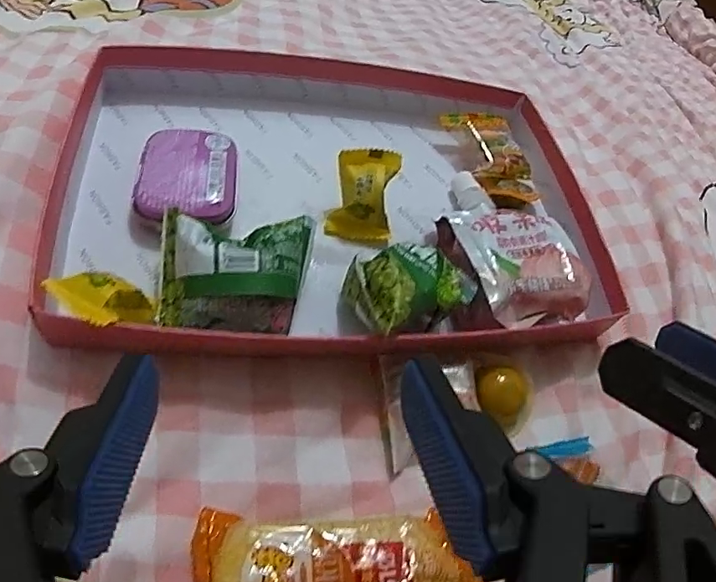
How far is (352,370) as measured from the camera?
220mm

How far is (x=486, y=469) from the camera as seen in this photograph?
0.277 feet

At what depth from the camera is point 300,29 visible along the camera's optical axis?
376 mm

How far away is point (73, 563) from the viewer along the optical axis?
6.1cm

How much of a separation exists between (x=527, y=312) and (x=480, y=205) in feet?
0.23

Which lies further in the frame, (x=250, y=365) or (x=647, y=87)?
(x=647, y=87)

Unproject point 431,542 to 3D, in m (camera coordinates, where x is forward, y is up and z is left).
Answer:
(0.167, -0.090, -0.029)

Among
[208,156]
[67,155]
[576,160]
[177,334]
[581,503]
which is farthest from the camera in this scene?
[576,160]

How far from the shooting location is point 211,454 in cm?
18.3

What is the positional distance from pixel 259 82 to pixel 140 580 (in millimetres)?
265

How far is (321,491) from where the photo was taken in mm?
188

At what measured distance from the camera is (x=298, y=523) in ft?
0.54

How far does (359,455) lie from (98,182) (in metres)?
0.18

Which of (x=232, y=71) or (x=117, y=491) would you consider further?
(x=232, y=71)

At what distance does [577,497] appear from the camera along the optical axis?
75mm

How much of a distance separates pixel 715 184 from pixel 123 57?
572mm

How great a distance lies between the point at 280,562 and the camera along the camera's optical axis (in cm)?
15.0

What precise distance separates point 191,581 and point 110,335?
0.314 feet

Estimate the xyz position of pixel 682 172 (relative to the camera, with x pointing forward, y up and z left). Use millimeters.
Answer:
(450, 109, -346)

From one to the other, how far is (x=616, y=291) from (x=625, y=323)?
0.04 metres

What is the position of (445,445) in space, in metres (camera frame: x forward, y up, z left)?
(0.093, -0.029, -0.017)

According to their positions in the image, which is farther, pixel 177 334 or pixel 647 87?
pixel 647 87

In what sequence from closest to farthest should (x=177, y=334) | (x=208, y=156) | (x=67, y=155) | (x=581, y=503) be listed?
(x=581, y=503) < (x=177, y=334) < (x=67, y=155) < (x=208, y=156)
